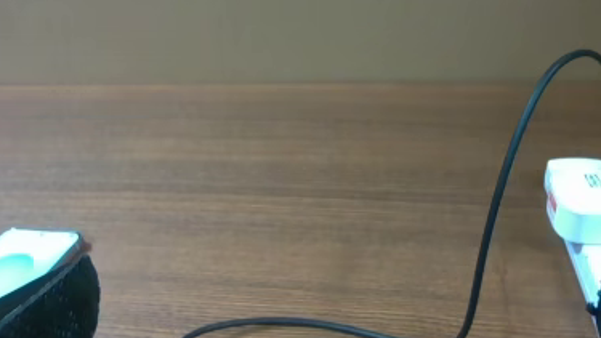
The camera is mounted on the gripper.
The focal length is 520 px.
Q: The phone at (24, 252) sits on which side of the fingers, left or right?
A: Left
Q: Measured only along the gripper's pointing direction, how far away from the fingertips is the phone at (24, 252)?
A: 22.1cm
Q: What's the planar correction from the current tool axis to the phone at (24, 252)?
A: Left: 23.7cm, down: 18.6cm
